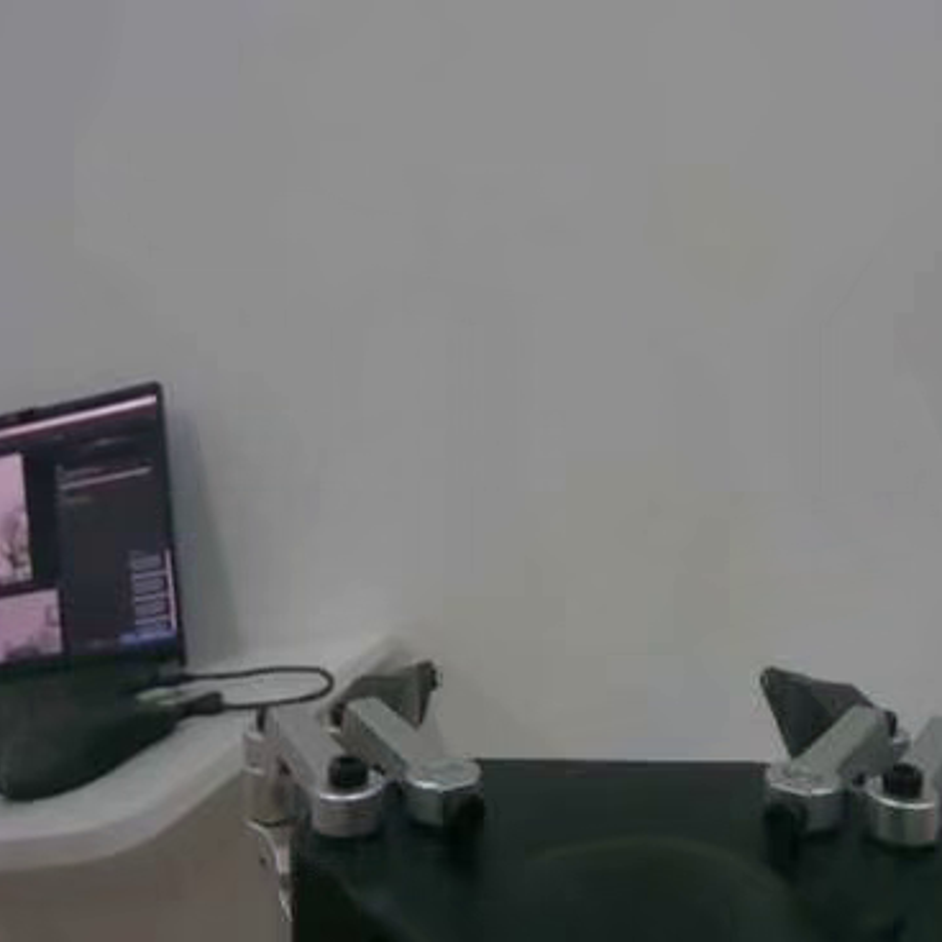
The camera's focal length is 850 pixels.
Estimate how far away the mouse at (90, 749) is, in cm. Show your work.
Real size: about 3.9 cm
Edge pixels: (81, 713), (97, 776)
Size in pixels = sqrt((97 - 81)^2 + (776 - 713)^2) = 65 px
Depth = focal length * real size / size in pixels = 850 * 3.9 / 65 = 51.0 cm
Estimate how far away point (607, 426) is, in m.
0.693
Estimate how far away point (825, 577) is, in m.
0.666
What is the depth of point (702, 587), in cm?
68.5
